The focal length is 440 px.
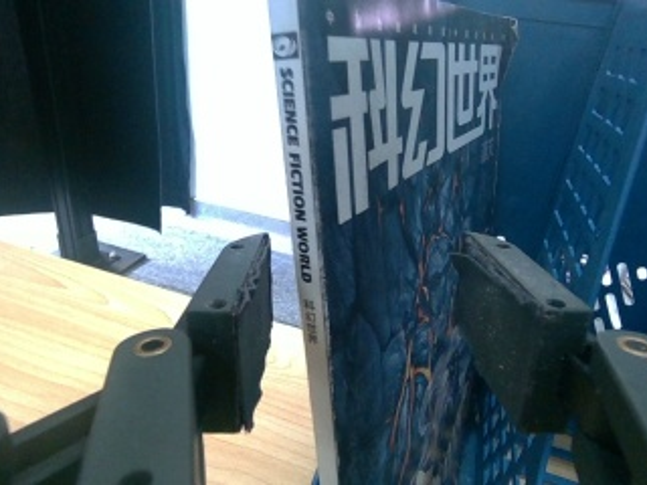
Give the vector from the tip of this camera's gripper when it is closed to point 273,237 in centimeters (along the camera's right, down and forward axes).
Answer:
(-21.8, -2.8, 174.7)

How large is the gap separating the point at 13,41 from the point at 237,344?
151.9 cm

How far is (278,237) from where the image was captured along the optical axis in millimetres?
1863

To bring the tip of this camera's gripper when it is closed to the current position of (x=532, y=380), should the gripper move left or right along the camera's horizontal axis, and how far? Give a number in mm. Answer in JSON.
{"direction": "right", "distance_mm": 25}

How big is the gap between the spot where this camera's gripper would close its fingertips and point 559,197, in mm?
181

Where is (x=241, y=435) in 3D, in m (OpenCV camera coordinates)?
(-0.054, 0.128, 0.291)

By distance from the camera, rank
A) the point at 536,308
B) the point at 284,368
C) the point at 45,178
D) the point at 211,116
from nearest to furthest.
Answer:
the point at 536,308
the point at 284,368
the point at 45,178
the point at 211,116

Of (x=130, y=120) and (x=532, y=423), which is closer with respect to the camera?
(x=532, y=423)

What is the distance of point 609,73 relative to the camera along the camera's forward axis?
0.20 metres

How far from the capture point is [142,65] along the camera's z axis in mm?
1244

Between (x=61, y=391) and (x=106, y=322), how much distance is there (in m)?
0.08

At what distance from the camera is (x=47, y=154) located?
4.448ft

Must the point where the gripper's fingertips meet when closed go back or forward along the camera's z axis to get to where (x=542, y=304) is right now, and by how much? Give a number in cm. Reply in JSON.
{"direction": "back", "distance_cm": 4.1}

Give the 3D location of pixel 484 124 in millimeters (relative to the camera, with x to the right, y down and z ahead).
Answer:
(76, -56, 207)

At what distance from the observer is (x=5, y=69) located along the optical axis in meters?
1.21

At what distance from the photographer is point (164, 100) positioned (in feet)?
5.51

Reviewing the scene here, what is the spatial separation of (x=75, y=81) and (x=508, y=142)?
137.5cm

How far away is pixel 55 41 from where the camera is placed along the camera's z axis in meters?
1.21

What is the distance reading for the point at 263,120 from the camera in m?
1.72

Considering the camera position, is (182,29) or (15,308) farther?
(182,29)

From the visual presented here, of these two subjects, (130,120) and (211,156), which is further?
(211,156)

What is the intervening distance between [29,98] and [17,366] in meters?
1.26

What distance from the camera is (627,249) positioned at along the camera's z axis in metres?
0.26

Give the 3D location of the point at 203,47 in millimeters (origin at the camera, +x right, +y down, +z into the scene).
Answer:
(-455, -740, 1665)

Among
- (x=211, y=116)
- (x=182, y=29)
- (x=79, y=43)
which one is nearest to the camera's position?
(x=79, y=43)

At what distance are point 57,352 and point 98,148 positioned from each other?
1.20 meters
